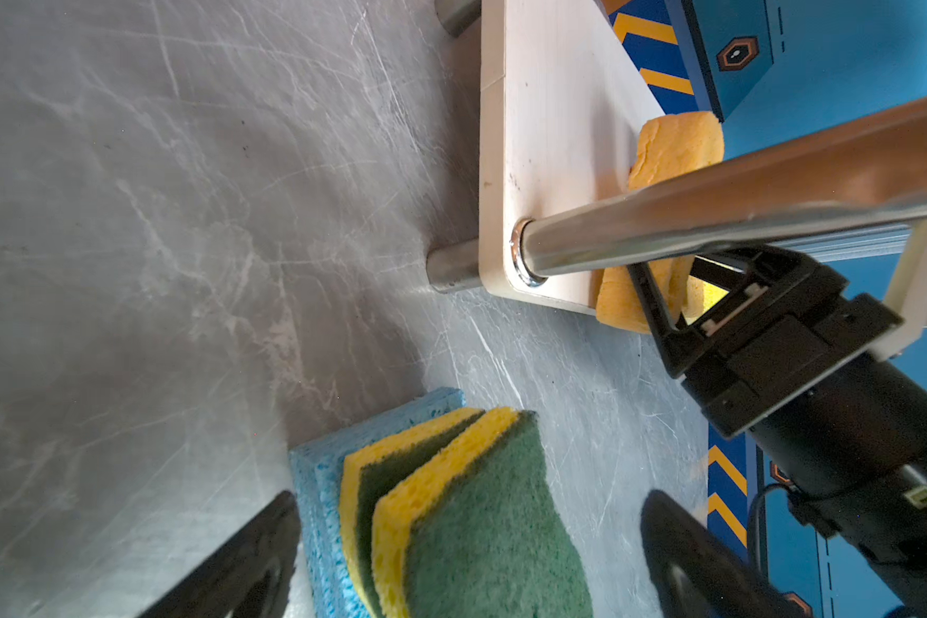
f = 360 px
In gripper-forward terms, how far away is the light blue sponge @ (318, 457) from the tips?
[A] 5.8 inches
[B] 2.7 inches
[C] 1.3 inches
[C] 1.3 inches

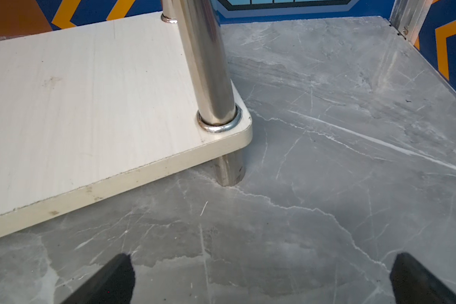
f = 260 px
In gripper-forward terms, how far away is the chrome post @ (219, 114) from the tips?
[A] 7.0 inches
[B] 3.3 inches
[B] 3.3 inches

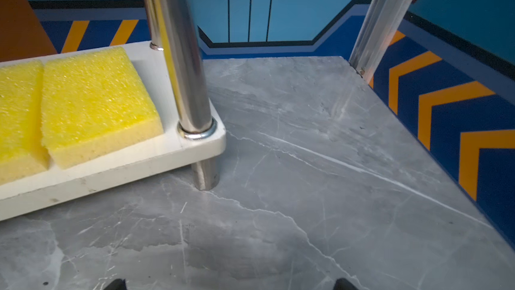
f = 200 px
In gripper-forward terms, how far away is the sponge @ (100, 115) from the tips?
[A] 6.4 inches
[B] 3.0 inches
[B] 3.0 inches

